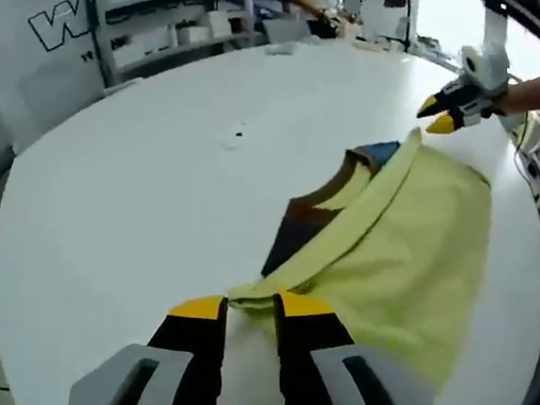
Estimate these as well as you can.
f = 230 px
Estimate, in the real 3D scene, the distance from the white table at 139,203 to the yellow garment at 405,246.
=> 289mm
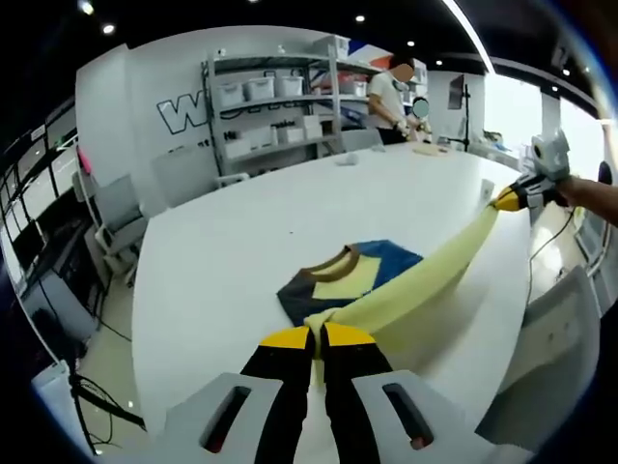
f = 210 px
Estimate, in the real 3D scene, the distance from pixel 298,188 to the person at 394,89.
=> 1492mm
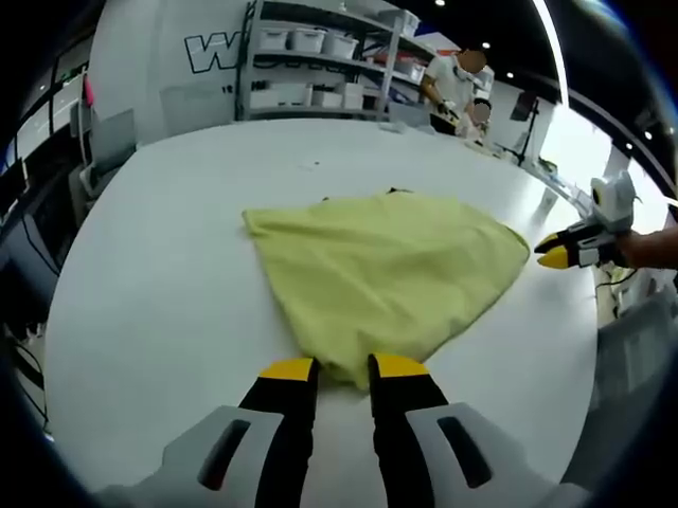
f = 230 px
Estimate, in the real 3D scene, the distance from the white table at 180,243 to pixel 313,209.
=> 162mm
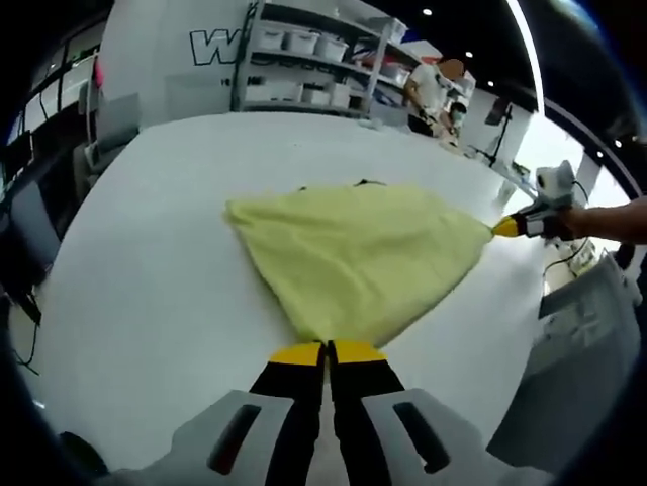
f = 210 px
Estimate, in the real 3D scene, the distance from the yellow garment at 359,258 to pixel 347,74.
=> 3327mm
